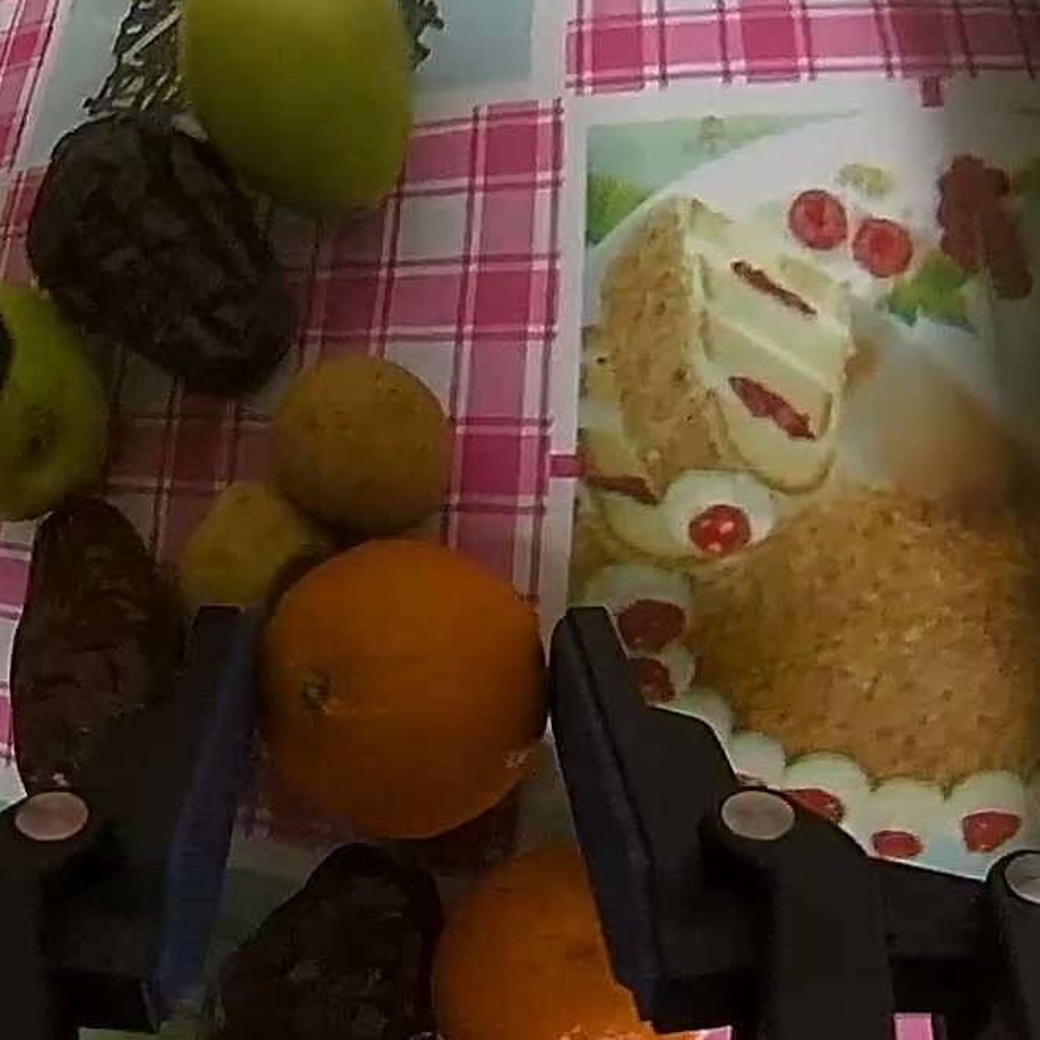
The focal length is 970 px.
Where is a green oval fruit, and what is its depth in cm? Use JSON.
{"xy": [292, 48], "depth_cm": 13.8}
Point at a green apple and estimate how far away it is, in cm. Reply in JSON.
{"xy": [11, 453], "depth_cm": 14.6}
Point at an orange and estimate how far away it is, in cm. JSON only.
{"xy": [405, 709], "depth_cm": 10.0}
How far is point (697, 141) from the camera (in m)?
0.144
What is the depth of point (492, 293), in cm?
15.1
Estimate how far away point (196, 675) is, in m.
0.098
